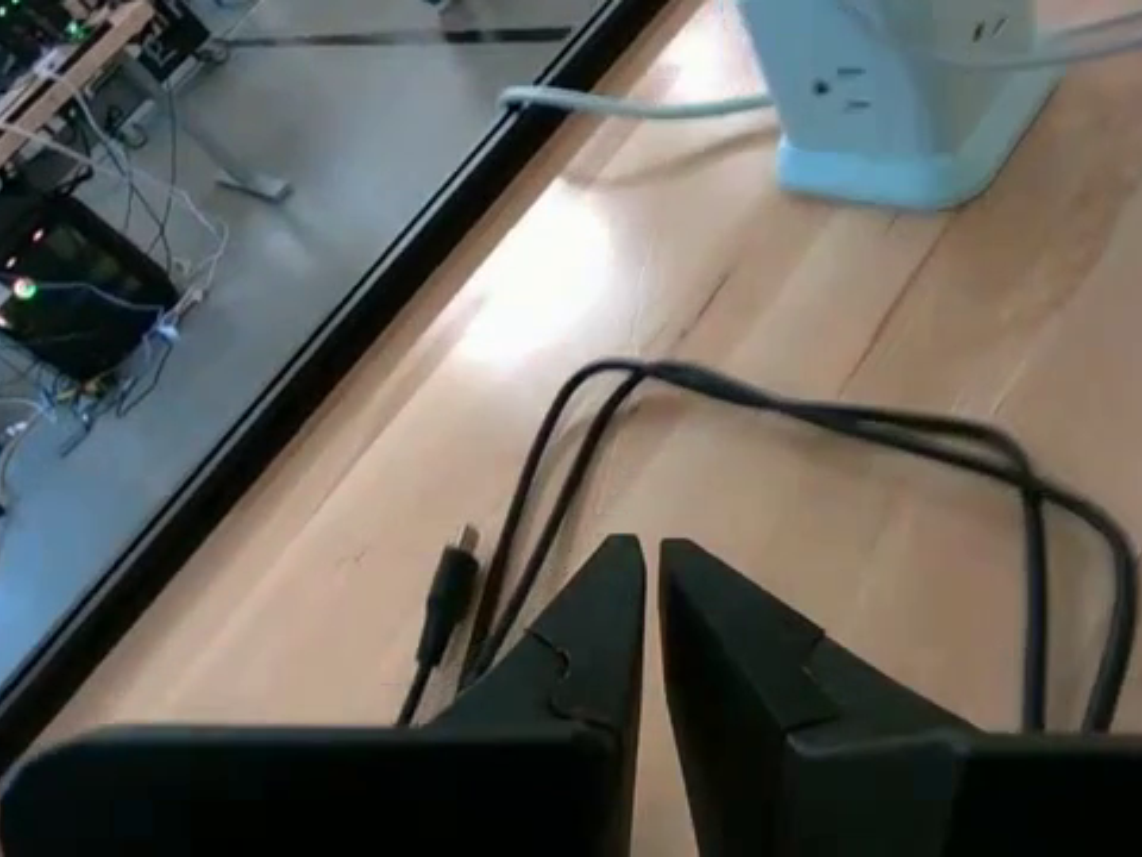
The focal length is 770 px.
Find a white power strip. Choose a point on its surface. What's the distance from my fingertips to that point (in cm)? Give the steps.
Where the fingertips would meet: at (647, 569), depth ≈ 11.0 cm
White power strip: at (900, 122), depth ≈ 24.7 cm
Forward = object depth − fingertip depth = 24.7 − 11.0 = 13.7 cm
Right of the fingertips ≈ 9.5 cm
Down from the fingertips ≈ -11.9 cm
Total distance = √(forward² + right² + down²) = √(13.7² + 9.5² + (-11.9)²) = 20.5 cm
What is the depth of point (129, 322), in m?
2.69
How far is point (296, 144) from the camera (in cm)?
312.9
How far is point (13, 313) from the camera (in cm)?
250.5
